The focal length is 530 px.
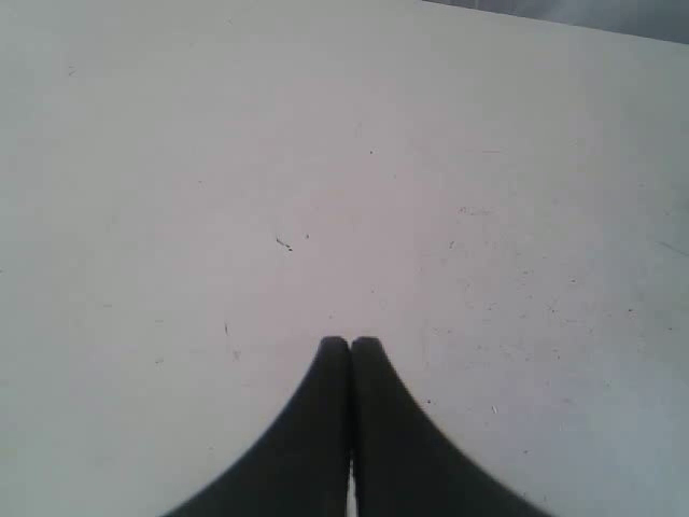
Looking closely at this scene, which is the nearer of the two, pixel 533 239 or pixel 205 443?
pixel 205 443

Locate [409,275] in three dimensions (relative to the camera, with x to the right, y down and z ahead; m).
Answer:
(0.041, 0.025, 0.322)

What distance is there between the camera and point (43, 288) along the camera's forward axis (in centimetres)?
28.2

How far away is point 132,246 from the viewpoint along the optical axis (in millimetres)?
309

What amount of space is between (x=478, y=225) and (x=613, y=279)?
0.297 ft

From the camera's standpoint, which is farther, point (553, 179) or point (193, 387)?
point (553, 179)

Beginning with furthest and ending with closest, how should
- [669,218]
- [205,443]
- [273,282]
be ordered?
[669,218], [273,282], [205,443]

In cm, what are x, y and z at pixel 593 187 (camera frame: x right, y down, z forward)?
(19.5, -3.6, 41.4)

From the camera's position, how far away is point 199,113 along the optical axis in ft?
1.347

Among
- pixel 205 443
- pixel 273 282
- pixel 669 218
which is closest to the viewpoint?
pixel 205 443

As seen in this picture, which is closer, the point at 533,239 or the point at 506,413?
the point at 506,413

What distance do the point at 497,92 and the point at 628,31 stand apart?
295 millimetres

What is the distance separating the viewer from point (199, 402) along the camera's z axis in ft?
0.823

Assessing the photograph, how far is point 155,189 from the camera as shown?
344mm

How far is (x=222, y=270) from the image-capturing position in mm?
305

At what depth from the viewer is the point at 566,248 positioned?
1.178 ft

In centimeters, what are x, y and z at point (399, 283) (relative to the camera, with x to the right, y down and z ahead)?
(3.4, 2.9, 31.6)

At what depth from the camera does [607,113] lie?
0.508 metres

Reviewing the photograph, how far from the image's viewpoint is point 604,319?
12.64 inches

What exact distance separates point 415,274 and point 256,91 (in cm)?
22.4

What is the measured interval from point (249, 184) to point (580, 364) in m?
0.231

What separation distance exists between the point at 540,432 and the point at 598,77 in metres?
0.435

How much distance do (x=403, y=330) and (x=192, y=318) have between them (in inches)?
4.50
